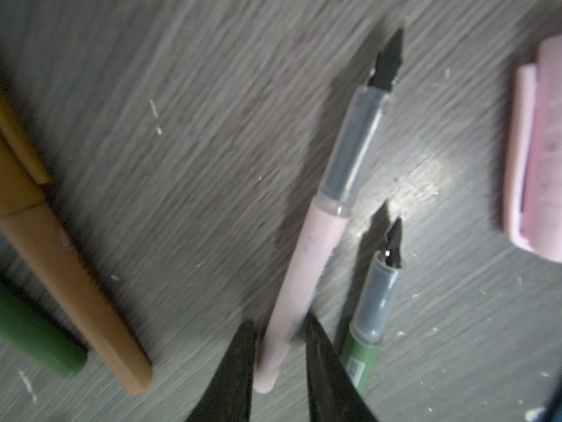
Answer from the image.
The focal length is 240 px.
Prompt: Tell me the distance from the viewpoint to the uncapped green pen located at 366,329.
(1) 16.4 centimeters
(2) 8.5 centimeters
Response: (2)

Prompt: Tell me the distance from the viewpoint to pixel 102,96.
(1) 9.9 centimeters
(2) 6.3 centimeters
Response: (2)

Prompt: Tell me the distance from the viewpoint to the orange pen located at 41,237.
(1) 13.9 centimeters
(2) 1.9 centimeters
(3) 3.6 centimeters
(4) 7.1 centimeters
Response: (4)

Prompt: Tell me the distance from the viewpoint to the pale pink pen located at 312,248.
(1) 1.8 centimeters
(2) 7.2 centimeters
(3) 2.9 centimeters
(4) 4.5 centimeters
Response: (2)

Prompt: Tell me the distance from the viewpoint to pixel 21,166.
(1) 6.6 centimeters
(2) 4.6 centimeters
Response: (1)

